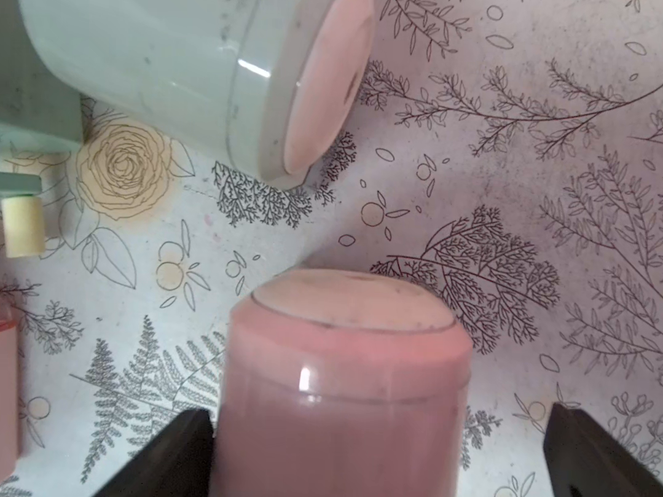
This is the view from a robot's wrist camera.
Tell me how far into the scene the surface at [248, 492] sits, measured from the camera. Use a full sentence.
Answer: The z-distance from the camera to the surface at [248, 492] is 8.1 cm.
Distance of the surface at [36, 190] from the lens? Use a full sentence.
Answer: From the lens, the surface at [36, 190] is about 15.8 cm away.
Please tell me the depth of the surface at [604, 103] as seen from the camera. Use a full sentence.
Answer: The surface at [604, 103] sits 15.2 cm from the camera.
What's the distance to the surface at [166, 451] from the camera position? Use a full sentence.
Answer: In camera coordinates, the surface at [166, 451] has a depth of 8.8 cm.
